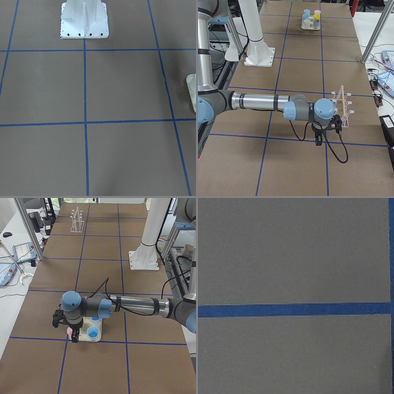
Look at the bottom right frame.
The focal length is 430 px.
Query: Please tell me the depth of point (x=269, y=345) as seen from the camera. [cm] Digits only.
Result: 37.0
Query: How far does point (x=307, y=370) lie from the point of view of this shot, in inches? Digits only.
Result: 14.3
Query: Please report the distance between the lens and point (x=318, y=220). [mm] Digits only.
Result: 374
